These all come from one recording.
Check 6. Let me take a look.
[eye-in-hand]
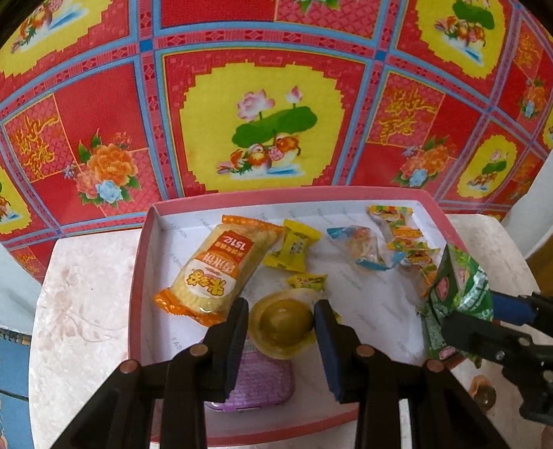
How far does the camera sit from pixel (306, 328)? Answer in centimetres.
11.1
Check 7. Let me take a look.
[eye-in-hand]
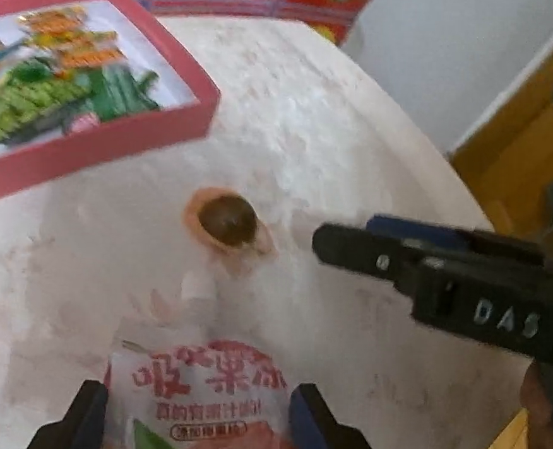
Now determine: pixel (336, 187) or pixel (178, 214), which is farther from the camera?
pixel (336, 187)
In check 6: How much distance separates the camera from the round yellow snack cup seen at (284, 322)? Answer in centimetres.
10.9
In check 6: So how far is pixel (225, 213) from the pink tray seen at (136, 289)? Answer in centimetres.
9.9
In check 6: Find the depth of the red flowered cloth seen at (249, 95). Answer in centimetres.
13.7
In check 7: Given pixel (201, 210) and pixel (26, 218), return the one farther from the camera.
pixel (201, 210)
